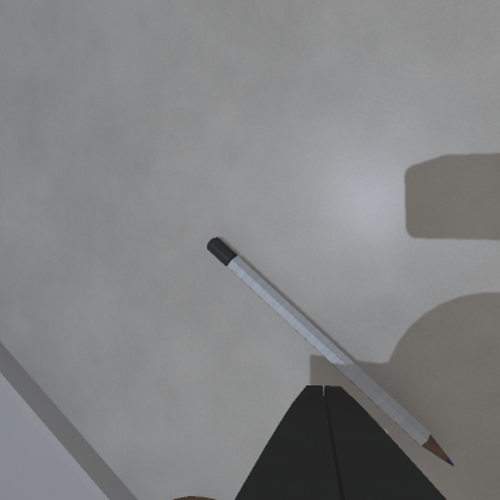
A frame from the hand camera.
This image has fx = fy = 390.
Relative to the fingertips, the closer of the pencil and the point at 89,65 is the pencil.
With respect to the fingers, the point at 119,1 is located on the left.
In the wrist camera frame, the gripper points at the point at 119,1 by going up.
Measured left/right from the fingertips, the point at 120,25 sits 3.5in left.
